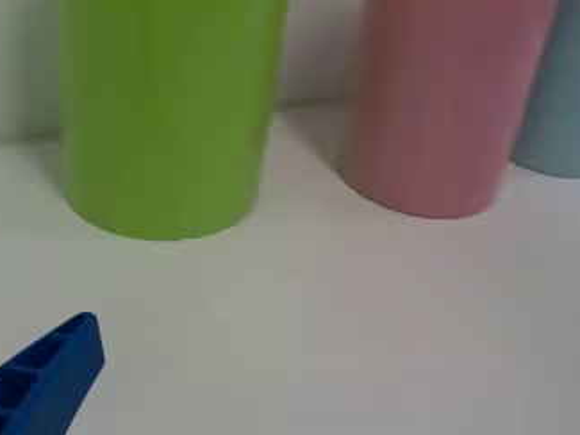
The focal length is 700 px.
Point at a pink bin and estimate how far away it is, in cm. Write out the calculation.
Position in the image: (452, 41)
Edge pixels: (360, 51), (528, 85)
Apparent size = sqrt((528 - 360)**2 + (85 - 51)**2) = 171 px
Actual size ~ 13.9 cm
Distance from the camera = focal length * actual size / apparent size = 700 * 13.9 / 171 = 56.9 cm
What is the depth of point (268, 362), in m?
0.413
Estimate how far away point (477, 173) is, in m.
0.585
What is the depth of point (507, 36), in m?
0.526
